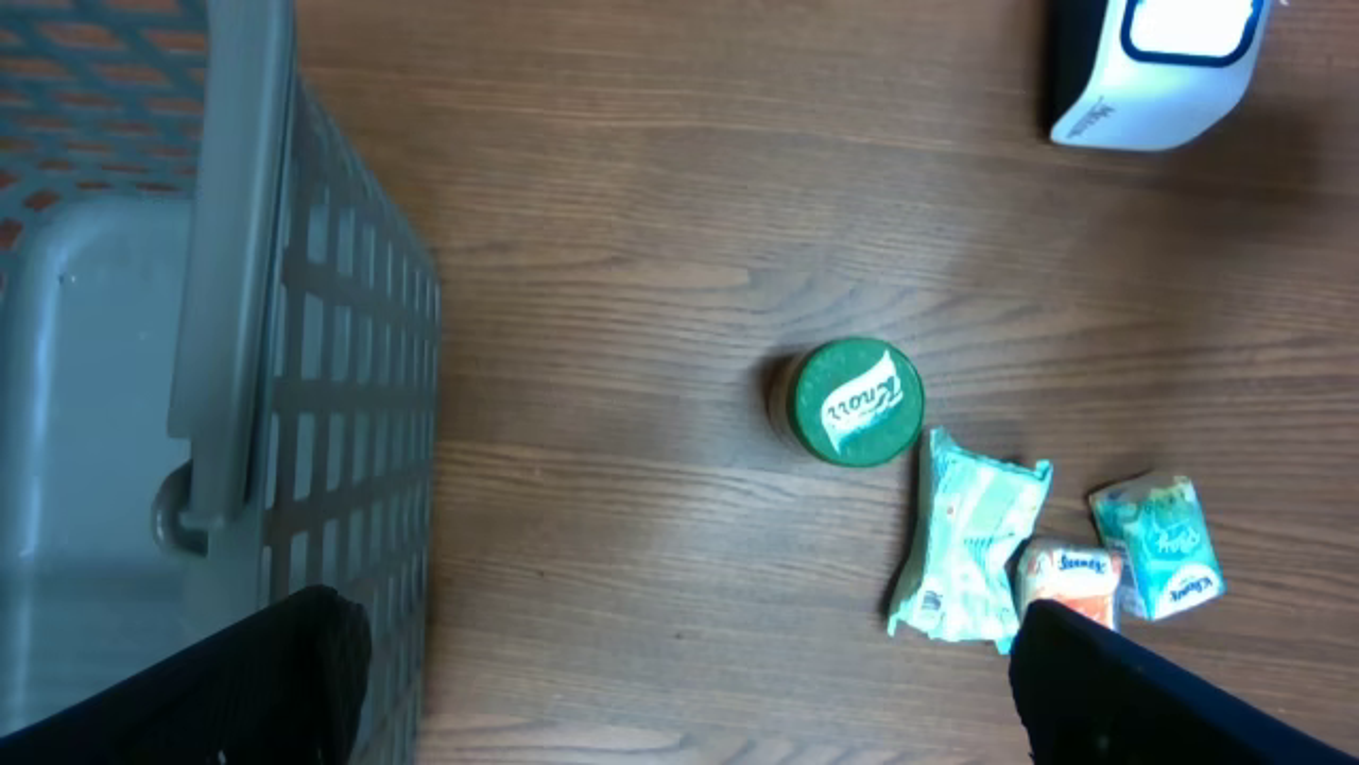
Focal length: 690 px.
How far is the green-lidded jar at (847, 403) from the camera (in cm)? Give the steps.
Physical size ≈ 6.2 cm
Endpoints: (847, 338), (847, 466)
Apparent size = 466 - 338 = 128 px
Depth = focal length · physical size / apparent size = 690 · 6.2 / 128 = 33.4 cm
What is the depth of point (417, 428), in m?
0.34
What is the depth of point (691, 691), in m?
0.42
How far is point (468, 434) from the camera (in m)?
0.42
